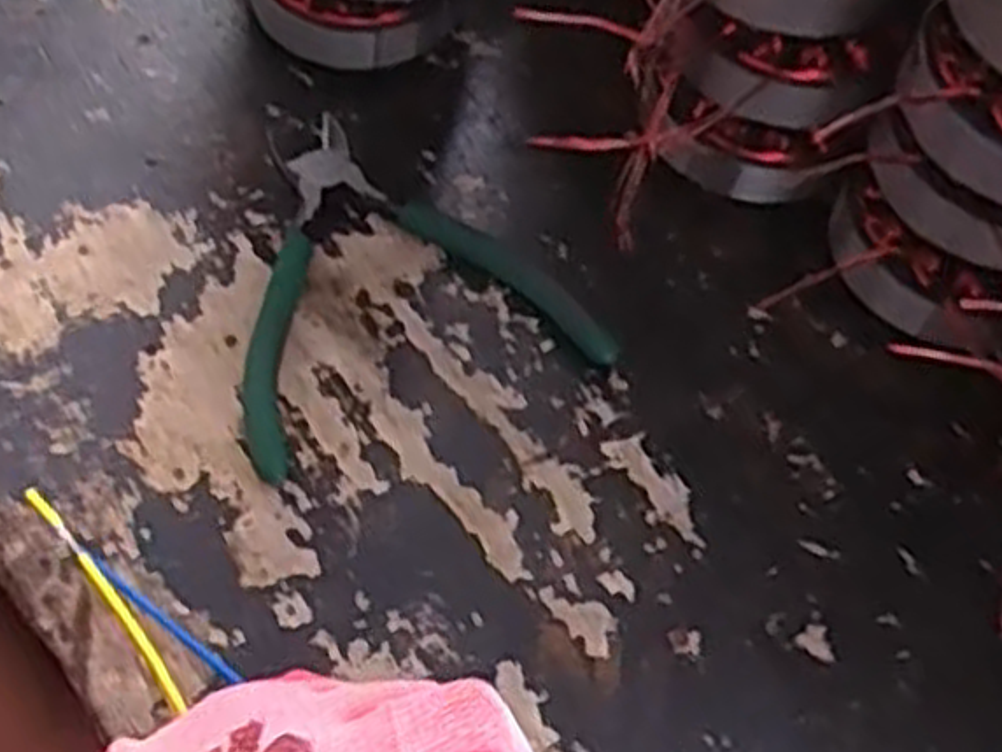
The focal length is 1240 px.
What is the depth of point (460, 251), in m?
0.45
